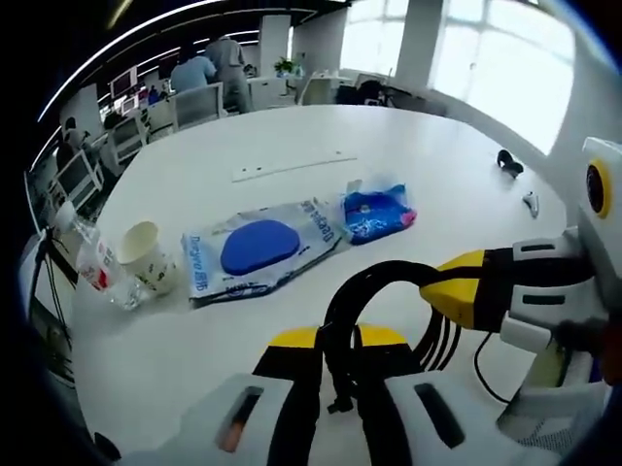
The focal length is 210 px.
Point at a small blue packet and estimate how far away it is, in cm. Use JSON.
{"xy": [377, 214], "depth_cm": 32.1}
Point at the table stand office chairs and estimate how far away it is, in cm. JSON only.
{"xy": [194, 102], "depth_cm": 107.2}
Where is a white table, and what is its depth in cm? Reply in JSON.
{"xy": [292, 137], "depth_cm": 54.1}
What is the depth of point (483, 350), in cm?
18.9
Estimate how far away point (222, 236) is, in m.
0.27
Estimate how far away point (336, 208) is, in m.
0.30
